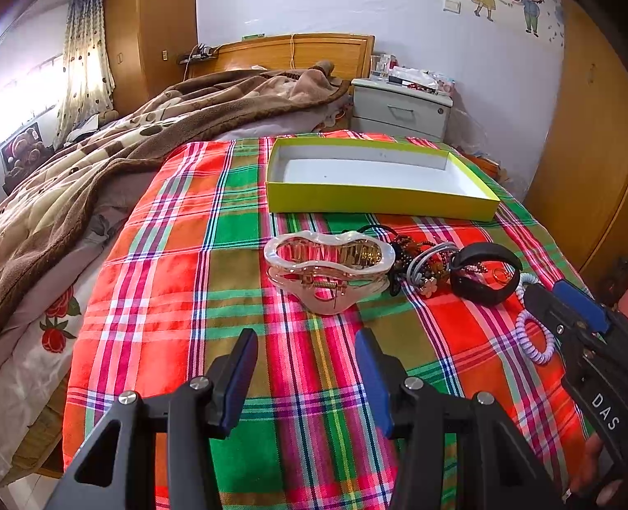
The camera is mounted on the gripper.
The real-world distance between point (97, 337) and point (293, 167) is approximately 30.2cm.
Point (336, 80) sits 90.7cm from the camera.
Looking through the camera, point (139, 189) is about 41.7cm away.
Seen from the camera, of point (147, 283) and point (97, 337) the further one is point (147, 283).
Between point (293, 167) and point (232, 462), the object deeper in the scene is point (293, 167).
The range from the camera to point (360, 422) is 11.8cm.
